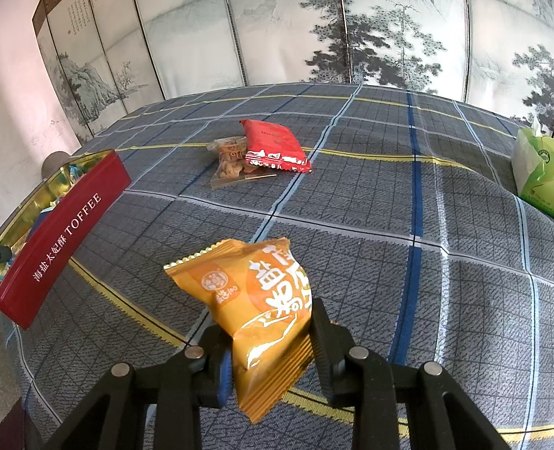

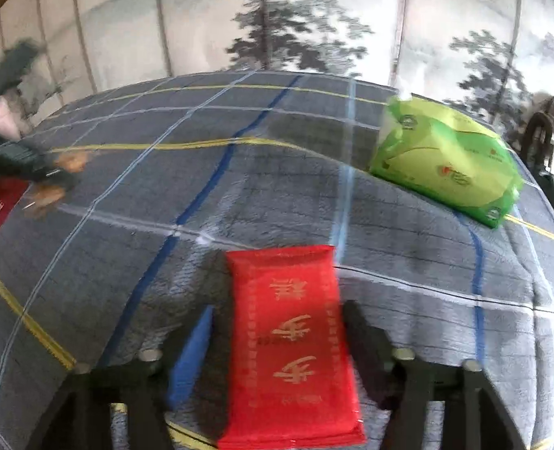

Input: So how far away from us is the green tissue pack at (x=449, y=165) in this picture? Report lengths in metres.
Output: 0.154 m.
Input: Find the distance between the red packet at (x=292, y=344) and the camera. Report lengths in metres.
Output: 0.103 m.
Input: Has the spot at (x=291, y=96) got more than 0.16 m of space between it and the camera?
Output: Yes.
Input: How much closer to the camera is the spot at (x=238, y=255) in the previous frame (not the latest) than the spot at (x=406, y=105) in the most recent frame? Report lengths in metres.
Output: 0.077 m.
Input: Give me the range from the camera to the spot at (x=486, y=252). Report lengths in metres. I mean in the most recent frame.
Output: 0.138 m.
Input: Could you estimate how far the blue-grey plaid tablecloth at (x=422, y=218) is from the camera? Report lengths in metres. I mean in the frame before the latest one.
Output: 0.160 m.
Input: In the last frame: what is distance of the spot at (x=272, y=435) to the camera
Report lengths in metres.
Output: 0.075 m.
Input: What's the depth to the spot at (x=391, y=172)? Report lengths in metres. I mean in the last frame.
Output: 0.184 m.
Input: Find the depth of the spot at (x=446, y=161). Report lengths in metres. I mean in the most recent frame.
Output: 0.154 m.
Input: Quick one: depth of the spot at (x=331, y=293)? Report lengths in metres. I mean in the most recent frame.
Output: 0.120 m.
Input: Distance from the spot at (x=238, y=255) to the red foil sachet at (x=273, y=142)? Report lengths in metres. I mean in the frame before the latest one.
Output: 0.159 m.
